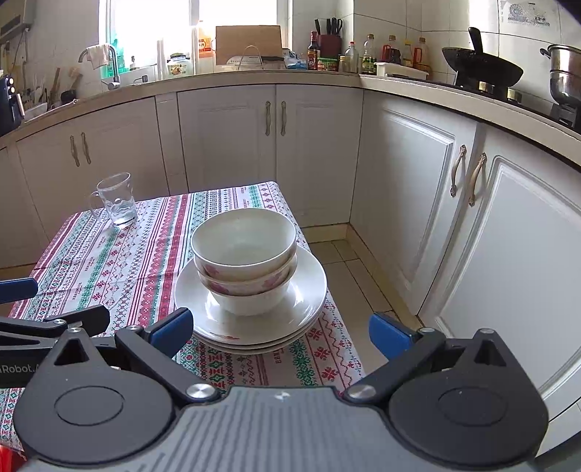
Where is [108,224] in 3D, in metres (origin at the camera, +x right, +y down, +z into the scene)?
(-0.410, -0.031, 0.519)

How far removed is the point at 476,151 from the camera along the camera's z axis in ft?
1.78

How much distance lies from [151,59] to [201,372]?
1.56 metres

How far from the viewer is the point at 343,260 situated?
1297 millimetres

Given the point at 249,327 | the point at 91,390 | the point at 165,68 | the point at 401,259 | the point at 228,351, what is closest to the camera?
the point at 91,390

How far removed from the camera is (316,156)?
115.8 centimetres

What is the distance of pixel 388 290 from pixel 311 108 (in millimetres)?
809

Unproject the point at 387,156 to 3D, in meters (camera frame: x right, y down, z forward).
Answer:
(0.366, -0.300, 0.958)

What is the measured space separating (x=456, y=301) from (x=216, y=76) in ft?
3.56

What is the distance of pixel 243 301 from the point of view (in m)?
0.27

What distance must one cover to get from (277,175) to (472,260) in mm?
838

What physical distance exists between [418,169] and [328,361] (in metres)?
0.72

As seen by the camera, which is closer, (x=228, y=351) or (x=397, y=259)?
(x=228, y=351)

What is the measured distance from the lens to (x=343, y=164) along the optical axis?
1202 mm

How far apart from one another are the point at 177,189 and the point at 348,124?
78.7 centimetres

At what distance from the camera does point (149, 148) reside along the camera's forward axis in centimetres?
96.2

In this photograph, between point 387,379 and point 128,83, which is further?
point 128,83

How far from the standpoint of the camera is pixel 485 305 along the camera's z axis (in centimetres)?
56.1

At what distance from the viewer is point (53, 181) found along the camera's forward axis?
0.88 metres

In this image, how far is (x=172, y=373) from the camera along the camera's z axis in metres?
0.06

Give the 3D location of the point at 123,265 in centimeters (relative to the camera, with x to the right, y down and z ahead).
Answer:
(-28.8, 4.7, 40.9)

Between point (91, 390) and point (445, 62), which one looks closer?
point (91, 390)

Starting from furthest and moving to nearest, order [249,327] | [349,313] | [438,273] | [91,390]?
[349,313] → [438,273] → [249,327] → [91,390]
